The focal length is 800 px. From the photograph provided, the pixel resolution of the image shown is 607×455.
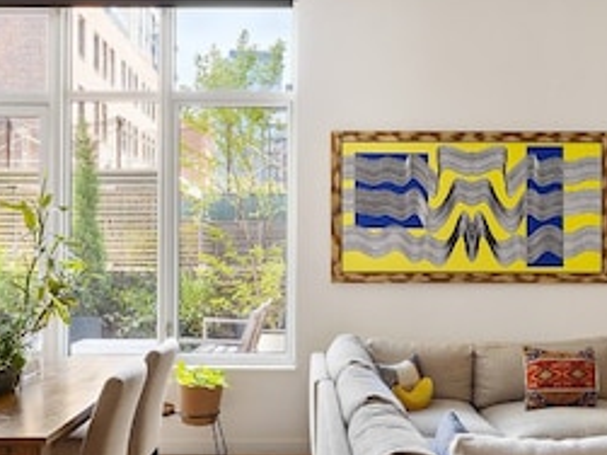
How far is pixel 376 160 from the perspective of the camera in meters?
4.99

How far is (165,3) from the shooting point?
507cm

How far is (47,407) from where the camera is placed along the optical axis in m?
2.80

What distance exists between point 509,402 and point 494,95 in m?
1.91

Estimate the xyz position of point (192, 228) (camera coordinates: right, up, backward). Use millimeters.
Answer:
(-714, -13, -5156)

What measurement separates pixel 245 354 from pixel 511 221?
188 cm

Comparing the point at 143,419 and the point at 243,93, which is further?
the point at 243,93

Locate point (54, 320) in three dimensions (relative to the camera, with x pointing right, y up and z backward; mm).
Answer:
(-1584, -598, -5095)

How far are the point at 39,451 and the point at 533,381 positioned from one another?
9.09 feet

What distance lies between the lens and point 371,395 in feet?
9.13

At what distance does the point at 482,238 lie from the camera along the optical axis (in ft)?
16.3

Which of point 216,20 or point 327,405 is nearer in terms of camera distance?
point 327,405

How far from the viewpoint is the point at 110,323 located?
5149 mm

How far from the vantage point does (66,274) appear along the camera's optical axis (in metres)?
5.08

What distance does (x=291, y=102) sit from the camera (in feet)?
16.8

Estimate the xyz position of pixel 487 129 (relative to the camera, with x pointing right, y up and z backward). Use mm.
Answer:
(1160, 612, -5029)

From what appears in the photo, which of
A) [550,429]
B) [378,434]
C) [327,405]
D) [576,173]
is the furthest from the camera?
[576,173]

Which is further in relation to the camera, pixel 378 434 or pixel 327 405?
pixel 327 405

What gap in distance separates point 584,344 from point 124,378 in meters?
2.82

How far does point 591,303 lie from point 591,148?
97 cm

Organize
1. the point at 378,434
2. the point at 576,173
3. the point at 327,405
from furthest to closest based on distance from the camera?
the point at 576,173, the point at 327,405, the point at 378,434

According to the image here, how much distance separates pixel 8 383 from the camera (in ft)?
10.0

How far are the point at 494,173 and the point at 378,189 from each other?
73 centimetres
